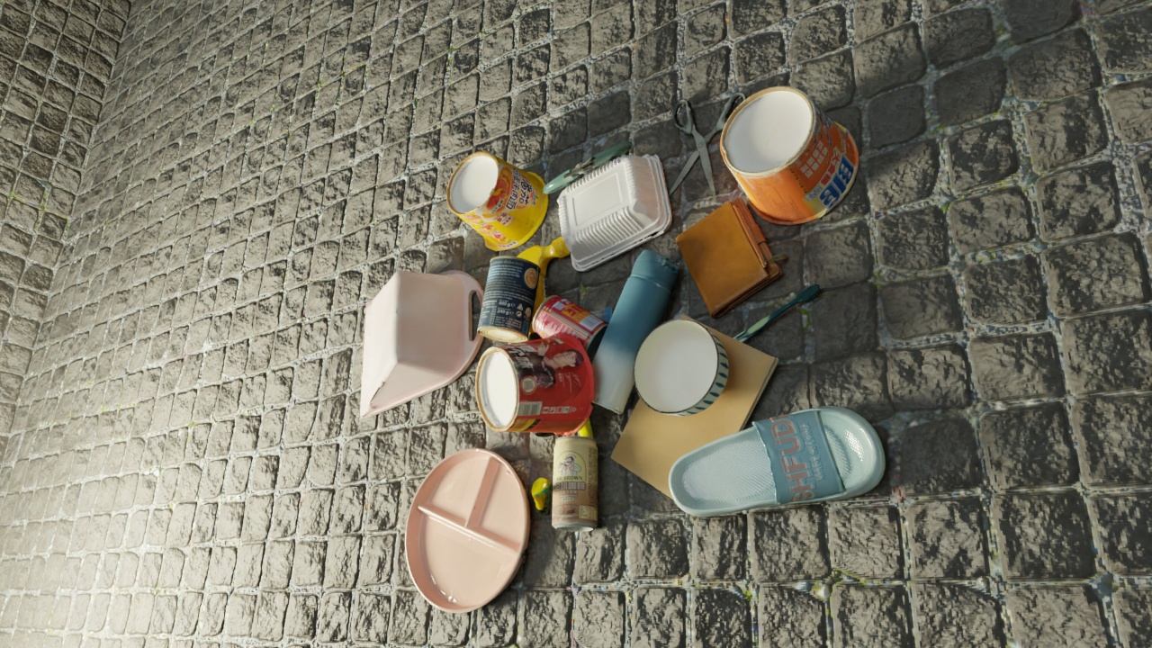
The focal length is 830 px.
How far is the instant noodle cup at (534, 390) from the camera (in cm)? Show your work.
Opposite edges: (475, 384), (595, 384)
Actual span ≈ 15.5 cm
Span in pixels = 595 - 475 = 120 px
Distance = focal length × actual span / span in pixels = 830 × 15.5 / 120 = 107.2 cm
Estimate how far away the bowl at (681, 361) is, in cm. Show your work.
Opposite edges: (681, 318), (681, 416)
Actual span ≈ 11.8 cm
Span in pixels = 416 - 318 = 98 px
Distance = focal length × actual span / span in pixels = 830 × 11.8 / 98 = 99.9 cm
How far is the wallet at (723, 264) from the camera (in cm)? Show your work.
Opposite edges: (706, 216), (749, 297)
Actual span ≈ 11.8 cm
Span in pixels = √((749 - 706)² + (297 - 216)²) = 92 px
Distance = focal length × actual span / span in pixels = 830 × 11.8 / 92 = 106.5 cm
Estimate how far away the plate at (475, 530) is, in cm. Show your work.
Opposite edges: (468, 449), (467, 611)
Actual span ≈ 23.2 cm
Span in pixels = √((468 - 467)² + (611 - 449)²) = 162 px
Distance = focal length × actual span / span in pixels = 830 × 23.2 / 162 = 118.9 cm
